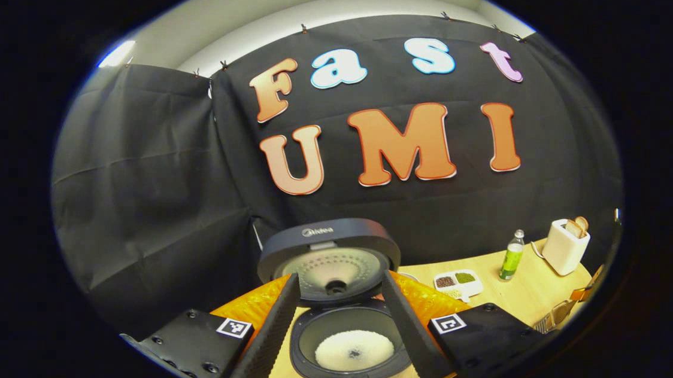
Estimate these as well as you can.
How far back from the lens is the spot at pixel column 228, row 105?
The camera is 86.9 centimetres from the spot at pixel column 228, row 105.
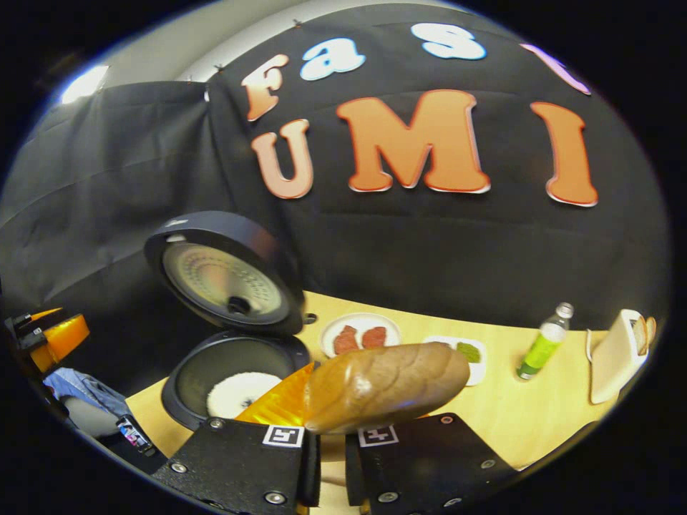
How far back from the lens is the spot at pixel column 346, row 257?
The camera is 73.8 centimetres from the spot at pixel column 346, row 257.
